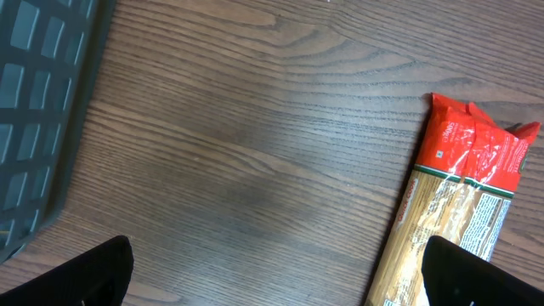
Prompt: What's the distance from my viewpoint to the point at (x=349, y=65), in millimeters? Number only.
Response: 253

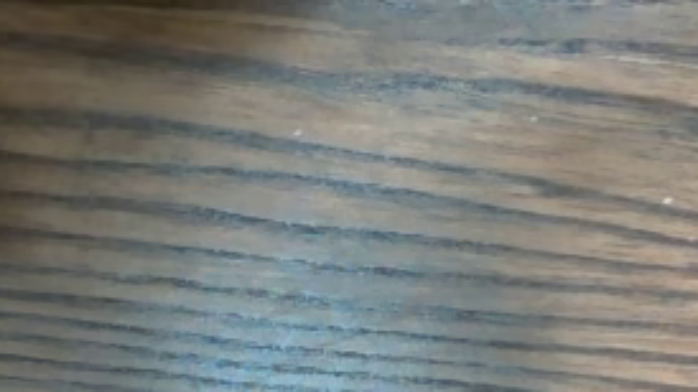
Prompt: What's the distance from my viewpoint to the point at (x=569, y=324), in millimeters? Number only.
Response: 131

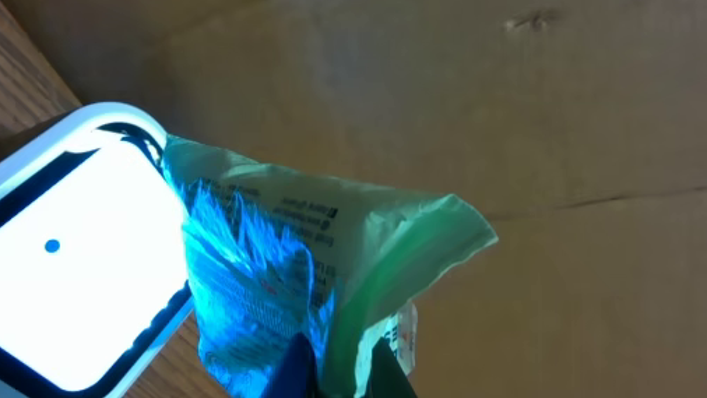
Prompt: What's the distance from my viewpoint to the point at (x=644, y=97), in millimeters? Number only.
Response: 187

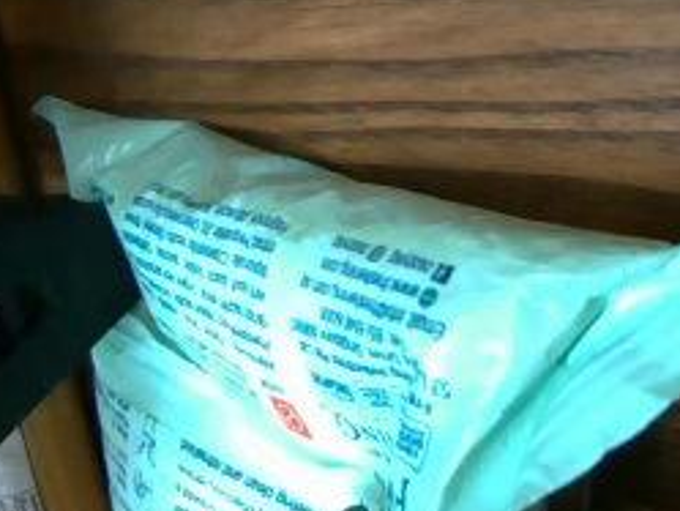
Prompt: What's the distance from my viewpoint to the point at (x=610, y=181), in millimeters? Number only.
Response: 87

